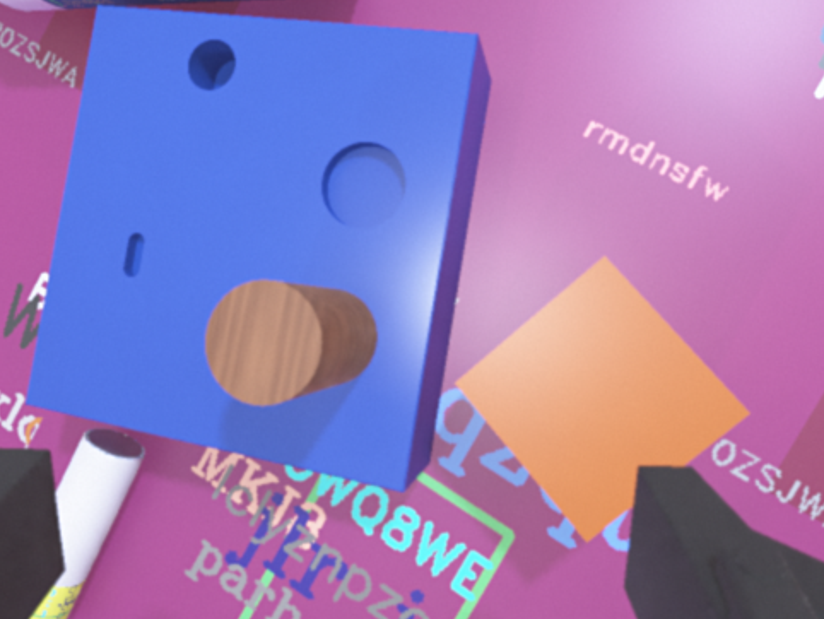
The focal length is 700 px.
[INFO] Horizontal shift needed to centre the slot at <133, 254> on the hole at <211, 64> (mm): 61 millimetres
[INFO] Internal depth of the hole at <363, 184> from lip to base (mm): 6 millimetres
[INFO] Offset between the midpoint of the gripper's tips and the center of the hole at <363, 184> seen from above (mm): 70 millimetres
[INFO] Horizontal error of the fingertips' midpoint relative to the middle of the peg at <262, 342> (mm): 39 millimetres
